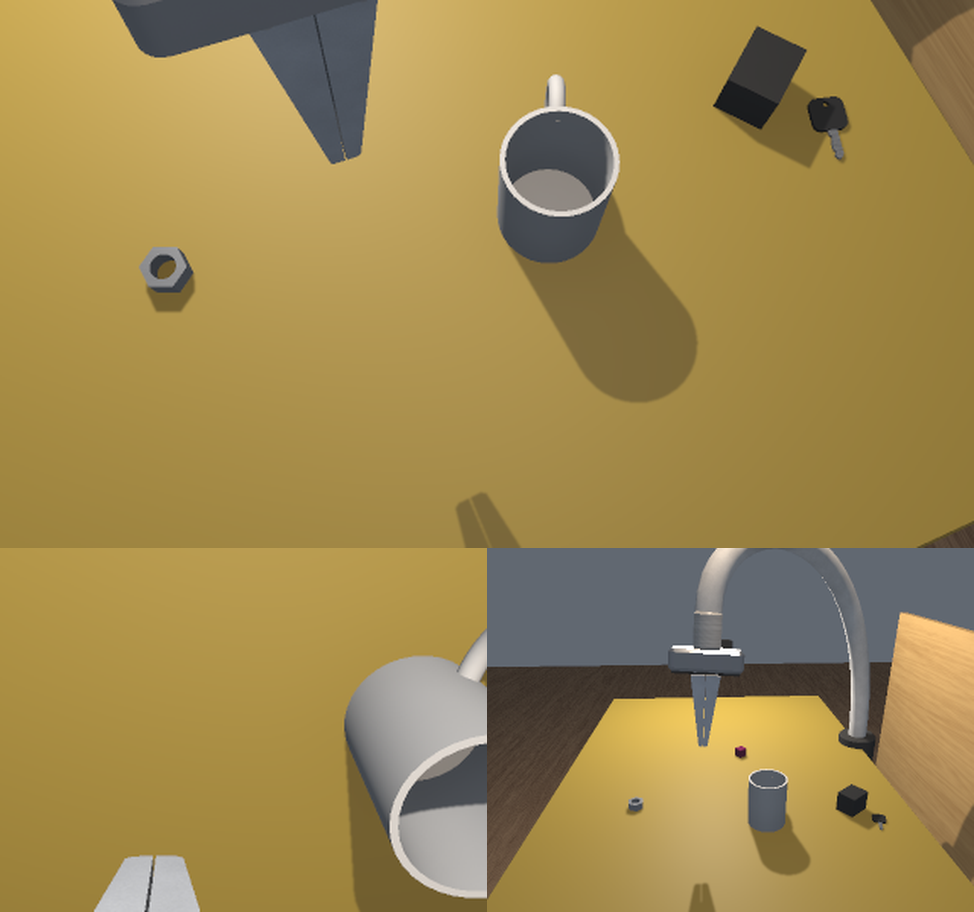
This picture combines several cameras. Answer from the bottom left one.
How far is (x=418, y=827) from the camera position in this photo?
26.7 centimetres

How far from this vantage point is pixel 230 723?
29.5cm

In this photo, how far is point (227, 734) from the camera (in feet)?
0.978

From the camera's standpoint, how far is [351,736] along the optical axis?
0.920 ft

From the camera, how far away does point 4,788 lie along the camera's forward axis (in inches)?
12.10

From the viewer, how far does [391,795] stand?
219 mm
